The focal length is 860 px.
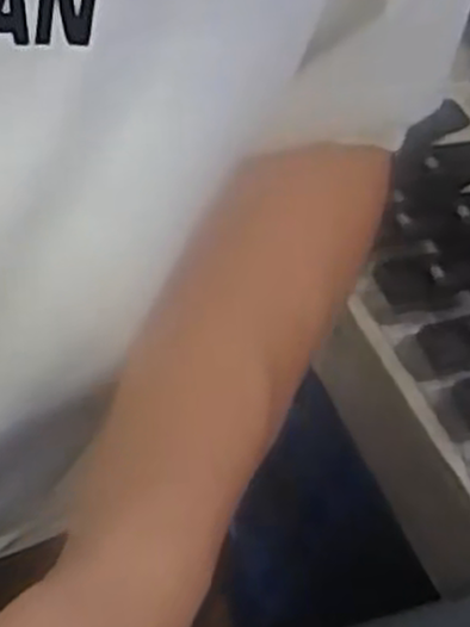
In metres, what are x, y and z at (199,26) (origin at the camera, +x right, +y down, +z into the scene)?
(-0.011, -0.077, 0.256)

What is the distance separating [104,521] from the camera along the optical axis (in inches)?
9.16

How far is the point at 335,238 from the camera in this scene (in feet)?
1.17

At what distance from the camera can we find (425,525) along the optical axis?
56.6 cm

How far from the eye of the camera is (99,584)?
8.52 inches

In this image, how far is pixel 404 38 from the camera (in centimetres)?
32.5

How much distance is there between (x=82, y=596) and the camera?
212 mm

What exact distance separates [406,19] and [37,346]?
0.532ft

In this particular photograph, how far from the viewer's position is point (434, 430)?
0.54m

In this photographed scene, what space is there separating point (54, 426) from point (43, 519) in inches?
3.43

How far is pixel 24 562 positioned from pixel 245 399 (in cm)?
21.0

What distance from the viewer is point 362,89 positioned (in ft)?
1.12

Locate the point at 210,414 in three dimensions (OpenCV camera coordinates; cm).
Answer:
(-0.8, 3.2, 27.5)

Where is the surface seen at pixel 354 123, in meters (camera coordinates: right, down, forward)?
(0.043, -0.069, 0.356)

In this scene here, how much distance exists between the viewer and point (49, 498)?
397 millimetres
